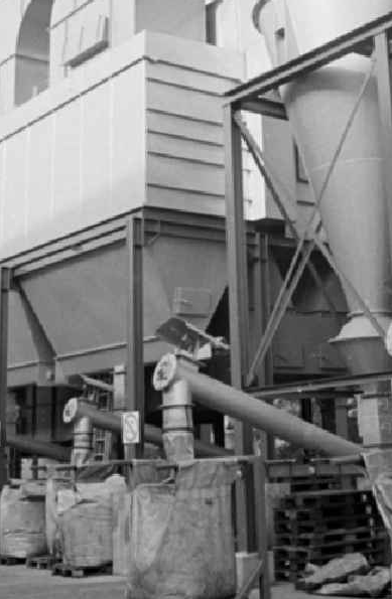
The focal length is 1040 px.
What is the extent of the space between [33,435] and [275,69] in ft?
38.9

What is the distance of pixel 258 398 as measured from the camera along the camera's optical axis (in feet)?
37.9

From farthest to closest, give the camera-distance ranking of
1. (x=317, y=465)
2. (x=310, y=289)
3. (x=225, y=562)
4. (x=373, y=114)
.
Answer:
(x=310, y=289), (x=317, y=465), (x=373, y=114), (x=225, y=562)

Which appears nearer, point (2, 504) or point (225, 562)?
point (225, 562)

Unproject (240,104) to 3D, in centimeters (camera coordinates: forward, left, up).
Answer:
(1235, -53, 234)

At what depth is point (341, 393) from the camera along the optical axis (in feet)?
41.9

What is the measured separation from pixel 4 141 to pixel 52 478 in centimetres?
650

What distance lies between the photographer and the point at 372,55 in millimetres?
10701

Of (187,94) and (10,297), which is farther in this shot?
(10,297)

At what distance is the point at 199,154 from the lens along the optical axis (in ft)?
49.7

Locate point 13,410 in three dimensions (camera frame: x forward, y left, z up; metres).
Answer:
(20.34, 3.43, -2.06)

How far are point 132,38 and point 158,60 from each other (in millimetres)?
640

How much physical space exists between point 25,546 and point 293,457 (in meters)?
4.05

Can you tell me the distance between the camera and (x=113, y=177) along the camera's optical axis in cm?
1516

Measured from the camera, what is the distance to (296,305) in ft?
53.3

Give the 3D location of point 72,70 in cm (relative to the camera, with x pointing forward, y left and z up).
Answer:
(1818, 218, 401)

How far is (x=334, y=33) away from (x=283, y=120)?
9.11 feet

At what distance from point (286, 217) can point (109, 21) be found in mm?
6679

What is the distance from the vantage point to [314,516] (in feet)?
37.9

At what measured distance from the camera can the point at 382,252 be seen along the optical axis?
11623 millimetres

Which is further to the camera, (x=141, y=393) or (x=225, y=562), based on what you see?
(x=141, y=393)

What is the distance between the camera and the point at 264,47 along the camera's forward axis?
51.3ft

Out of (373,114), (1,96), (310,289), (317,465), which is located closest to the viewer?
(373,114)
